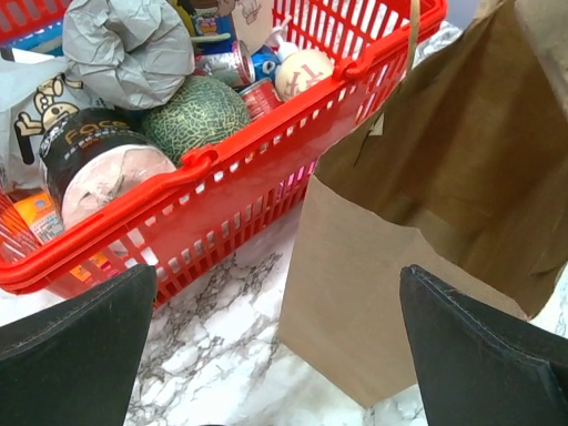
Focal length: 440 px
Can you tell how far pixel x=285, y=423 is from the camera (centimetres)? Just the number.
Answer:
44
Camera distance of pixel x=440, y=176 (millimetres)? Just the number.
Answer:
476
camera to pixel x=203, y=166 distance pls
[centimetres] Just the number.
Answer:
30
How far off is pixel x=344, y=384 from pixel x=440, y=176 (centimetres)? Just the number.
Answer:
24
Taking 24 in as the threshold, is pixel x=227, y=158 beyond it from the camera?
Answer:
No
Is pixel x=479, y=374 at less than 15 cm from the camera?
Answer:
Yes
